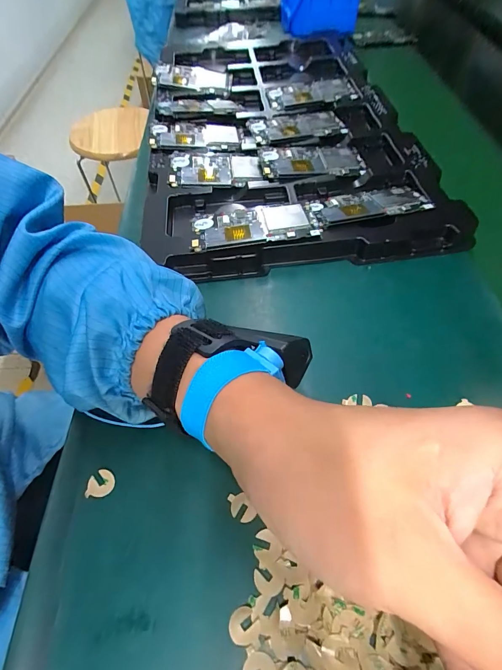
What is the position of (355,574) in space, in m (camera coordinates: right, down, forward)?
(0.030, 0.069, 0.096)

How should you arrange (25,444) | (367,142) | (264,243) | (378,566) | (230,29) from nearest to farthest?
(378,566) < (264,243) < (25,444) < (367,142) < (230,29)

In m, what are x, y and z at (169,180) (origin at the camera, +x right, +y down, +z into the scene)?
(-0.095, -0.179, 0.387)

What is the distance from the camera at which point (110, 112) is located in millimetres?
1060

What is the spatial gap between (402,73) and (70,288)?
2.514ft

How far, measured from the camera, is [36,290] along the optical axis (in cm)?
24.2

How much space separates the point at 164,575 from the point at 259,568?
57mm

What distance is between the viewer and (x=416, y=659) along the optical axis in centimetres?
17.1

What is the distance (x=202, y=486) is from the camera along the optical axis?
0.227 m

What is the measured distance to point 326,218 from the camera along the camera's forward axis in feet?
1.103

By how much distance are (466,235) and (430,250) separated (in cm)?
3.6

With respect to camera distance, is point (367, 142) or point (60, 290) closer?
point (60, 290)

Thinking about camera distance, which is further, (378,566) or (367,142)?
(367,142)

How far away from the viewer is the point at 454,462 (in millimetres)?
101

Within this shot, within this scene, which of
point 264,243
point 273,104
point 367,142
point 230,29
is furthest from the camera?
point 230,29

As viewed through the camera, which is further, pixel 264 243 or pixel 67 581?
pixel 264 243

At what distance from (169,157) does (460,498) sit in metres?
0.438

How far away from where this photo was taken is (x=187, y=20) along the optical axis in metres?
0.711

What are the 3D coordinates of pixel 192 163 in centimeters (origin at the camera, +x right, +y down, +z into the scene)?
(-7.2, -21.0, 40.9)

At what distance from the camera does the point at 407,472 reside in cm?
10.3

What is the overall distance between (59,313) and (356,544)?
222mm

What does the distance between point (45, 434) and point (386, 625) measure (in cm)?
36.5

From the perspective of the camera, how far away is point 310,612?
0.604 ft
